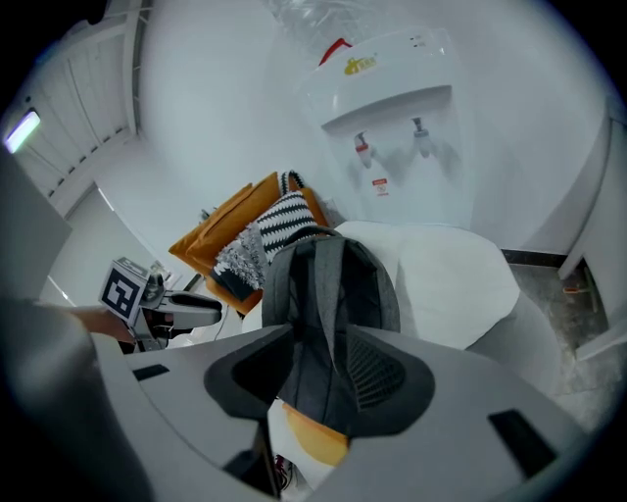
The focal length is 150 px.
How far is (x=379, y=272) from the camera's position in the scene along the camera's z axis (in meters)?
0.234

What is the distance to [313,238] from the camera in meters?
0.297

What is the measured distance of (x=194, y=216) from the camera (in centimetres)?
193.2

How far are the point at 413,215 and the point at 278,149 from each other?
700 mm

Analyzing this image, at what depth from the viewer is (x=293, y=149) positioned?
2.036 feet

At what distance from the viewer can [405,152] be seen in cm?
22.2

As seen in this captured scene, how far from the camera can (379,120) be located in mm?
191

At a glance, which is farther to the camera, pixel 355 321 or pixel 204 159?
pixel 204 159

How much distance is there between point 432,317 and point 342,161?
35.7 centimetres

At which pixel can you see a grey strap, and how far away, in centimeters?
[328,312], 20.2 centimeters

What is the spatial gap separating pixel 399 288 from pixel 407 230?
0.111 m

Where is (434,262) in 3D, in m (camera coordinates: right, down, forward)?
(0.197, 0.018, 0.212)

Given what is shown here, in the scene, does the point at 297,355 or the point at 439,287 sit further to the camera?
the point at 297,355

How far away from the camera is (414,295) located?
0.236 meters

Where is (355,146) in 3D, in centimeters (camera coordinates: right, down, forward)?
(7.3, -20.7, 25.0)

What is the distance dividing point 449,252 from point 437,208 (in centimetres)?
12.3

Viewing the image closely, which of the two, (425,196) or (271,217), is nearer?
(425,196)

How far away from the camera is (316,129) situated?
0.251m
